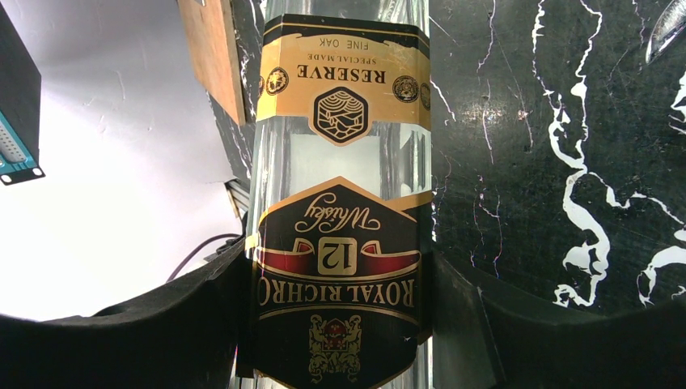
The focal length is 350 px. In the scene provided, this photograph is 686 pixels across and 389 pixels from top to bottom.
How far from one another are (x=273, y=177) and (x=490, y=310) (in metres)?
0.073

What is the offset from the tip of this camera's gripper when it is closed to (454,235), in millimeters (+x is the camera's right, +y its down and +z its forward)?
(92, 11, 137)

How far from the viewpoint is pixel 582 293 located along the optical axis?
8.36 inches

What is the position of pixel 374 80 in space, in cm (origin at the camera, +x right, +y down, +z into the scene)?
(1.1, -4.0, 12.1)

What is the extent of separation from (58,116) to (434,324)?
804 millimetres

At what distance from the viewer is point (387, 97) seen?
120 mm

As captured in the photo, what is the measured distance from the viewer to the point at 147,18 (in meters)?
0.685

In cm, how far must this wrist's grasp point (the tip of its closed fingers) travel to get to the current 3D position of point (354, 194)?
4.2

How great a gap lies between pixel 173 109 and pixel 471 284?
80.6 centimetres

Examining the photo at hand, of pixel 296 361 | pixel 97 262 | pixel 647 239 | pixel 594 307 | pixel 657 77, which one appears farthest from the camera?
pixel 97 262

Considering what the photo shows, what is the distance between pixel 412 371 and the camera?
0.107 meters

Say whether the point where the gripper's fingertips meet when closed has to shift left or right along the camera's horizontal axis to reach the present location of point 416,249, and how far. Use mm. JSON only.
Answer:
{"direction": "right", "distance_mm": 25}

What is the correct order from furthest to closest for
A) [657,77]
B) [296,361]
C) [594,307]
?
[594,307] > [657,77] > [296,361]

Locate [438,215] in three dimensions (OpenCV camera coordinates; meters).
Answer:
(0.079, 0.014, 0.292)

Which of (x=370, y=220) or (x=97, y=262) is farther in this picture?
(x=97, y=262)

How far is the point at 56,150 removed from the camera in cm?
66.4

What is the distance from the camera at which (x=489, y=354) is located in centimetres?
7.4

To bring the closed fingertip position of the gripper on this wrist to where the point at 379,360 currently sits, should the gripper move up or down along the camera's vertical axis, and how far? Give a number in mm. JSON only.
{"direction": "down", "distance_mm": 29}

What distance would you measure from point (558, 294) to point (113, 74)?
0.805 metres

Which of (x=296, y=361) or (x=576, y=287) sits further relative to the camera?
(x=576, y=287)

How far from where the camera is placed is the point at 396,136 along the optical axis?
4.67 inches

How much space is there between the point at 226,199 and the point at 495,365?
2.859 ft

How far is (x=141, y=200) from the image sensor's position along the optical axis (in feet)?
2.526

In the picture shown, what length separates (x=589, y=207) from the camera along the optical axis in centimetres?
19.0

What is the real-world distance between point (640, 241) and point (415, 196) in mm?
141

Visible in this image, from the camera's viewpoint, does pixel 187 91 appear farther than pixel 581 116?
Yes

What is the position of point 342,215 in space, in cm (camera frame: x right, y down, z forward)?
(0.0, 0.6, 11.1)
